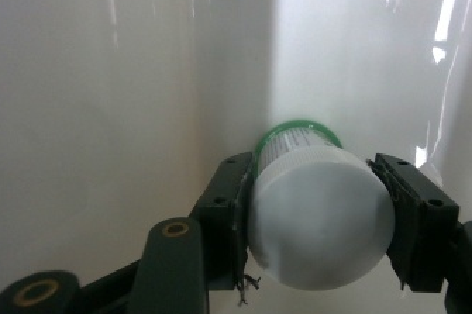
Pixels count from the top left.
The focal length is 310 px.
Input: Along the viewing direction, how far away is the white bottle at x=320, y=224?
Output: 7.9 cm
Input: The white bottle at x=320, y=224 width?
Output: 3.8 cm
